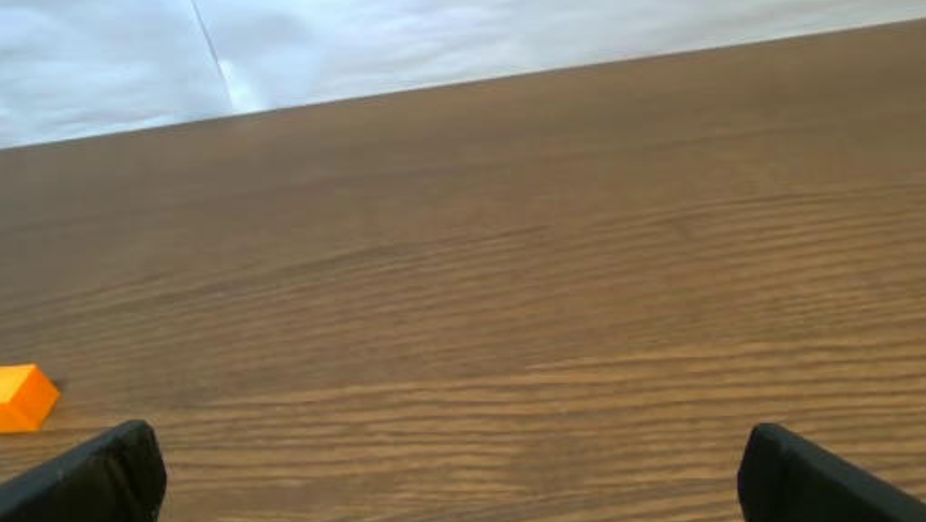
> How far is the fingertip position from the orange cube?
32.0 centimeters.
